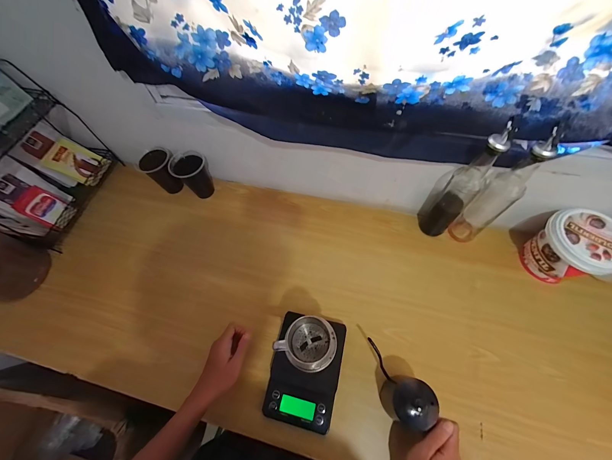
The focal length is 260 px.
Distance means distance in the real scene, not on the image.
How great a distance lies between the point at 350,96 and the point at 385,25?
12.3cm

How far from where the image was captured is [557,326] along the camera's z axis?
1.771 feet

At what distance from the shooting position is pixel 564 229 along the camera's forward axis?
50.5cm

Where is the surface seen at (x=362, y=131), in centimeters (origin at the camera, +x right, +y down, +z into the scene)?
(10.8, -18.9, 50.4)

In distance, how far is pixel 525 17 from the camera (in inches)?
11.86

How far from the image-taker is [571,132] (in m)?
0.38

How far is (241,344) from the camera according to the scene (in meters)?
0.52

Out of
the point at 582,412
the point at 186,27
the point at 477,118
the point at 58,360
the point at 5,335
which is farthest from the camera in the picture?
the point at 58,360

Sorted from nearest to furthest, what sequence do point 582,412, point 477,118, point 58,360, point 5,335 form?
point 477,118, point 582,412, point 5,335, point 58,360

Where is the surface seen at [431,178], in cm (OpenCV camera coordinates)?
(30.2, -12.4, 63.2)

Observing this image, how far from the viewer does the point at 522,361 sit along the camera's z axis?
0.53 metres

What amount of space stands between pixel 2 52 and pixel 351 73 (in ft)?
2.33

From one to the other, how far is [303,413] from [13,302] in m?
0.73

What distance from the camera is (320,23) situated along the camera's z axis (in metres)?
0.34

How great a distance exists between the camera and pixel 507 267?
0.60 meters

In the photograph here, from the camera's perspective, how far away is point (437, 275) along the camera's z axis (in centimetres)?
60.3

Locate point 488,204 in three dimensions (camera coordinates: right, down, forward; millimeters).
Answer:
(418, -59, 602)

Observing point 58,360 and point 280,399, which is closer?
point 280,399

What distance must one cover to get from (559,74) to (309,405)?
2.166ft

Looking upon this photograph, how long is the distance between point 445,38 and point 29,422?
4.219 ft

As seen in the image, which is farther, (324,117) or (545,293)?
(545,293)

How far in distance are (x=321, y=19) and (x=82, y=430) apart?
1.30 m

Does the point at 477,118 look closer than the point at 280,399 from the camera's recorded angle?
Yes
